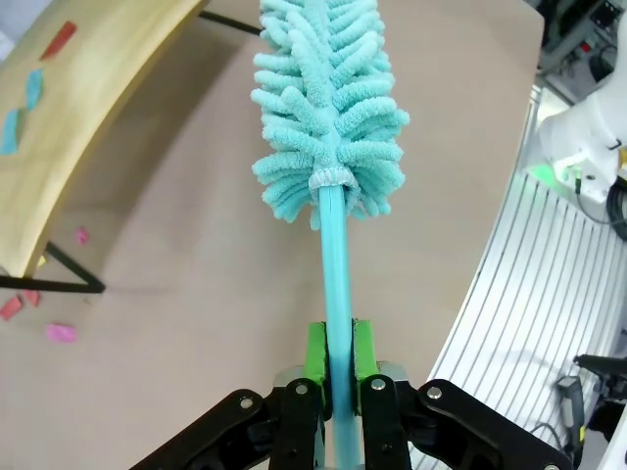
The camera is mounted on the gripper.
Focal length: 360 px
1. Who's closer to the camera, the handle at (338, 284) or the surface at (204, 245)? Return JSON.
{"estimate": "handle at (338, 284)"}
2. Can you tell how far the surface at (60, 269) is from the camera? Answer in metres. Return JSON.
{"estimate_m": 0.370}
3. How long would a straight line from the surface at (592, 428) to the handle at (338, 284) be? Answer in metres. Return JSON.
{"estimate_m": 0.780}
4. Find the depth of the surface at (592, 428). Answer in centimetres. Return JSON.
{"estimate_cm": 50.6}
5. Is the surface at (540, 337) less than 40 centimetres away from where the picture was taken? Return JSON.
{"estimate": false}
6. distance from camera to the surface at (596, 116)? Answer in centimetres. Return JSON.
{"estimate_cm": 45.0}
